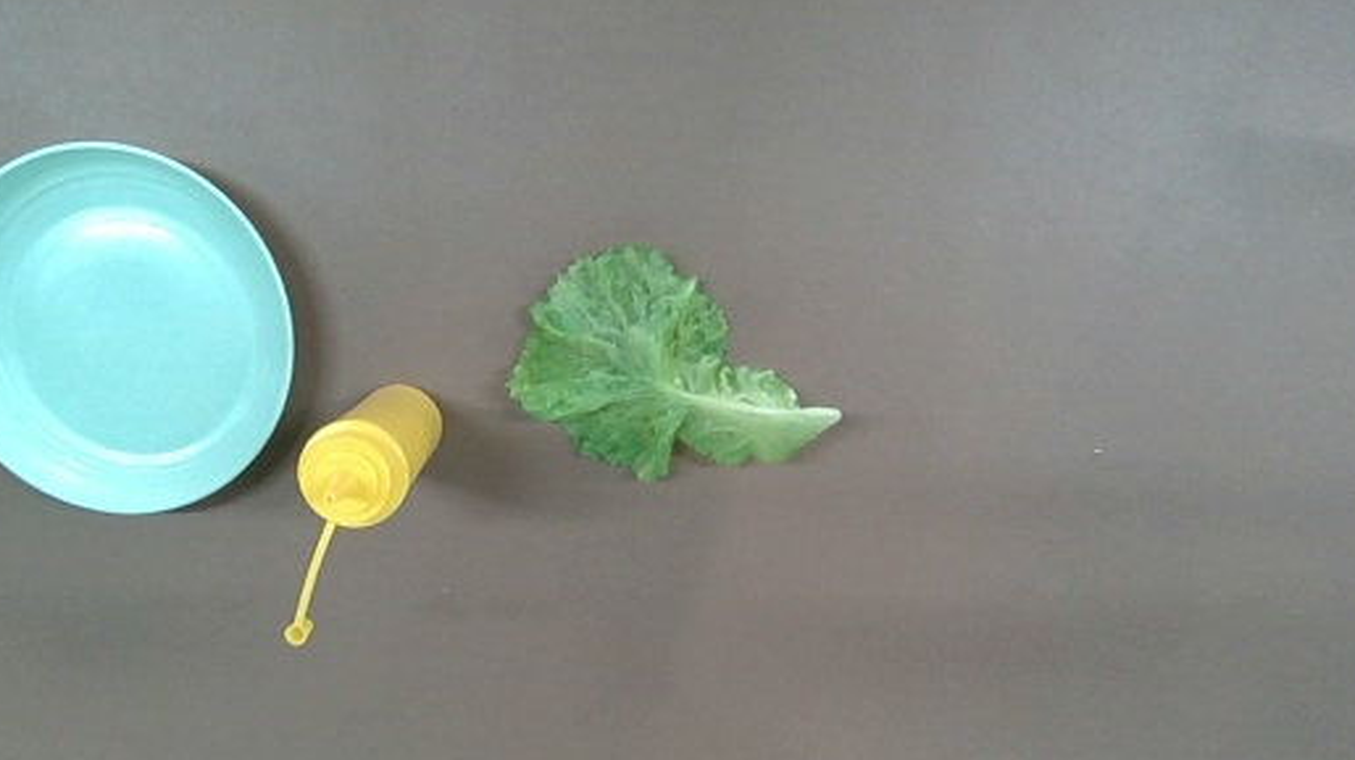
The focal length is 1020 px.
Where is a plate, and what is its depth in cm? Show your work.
Position in the image: (106, 295)
Endpoints: (111, 143), (111, 511)
Size in pixels = 511 - 143 = 368 px
True size ~ 19.9 cm
Distance from the camera = focal length * true size / size in pixels = 1020 * 19.9 / 368 = 55.2 cm
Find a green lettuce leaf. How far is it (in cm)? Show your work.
Position in the image: (622, 366)
Endpoints: (550, 289), (740, 464)
Size in pixels = sqrt((740 - 550)**2 + (464 - 289)**2) = 258 px
True size ~ 14.1 cm
Distance from the camera = focal length * true size / size in pixels = 1020 * 14.1 / 258 = 55.7 cm
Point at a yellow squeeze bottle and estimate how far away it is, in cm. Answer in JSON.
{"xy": [359, 466], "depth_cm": 42.8}
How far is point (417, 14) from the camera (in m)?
0.529
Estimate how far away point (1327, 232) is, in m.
0.545
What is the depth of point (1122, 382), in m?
0.565
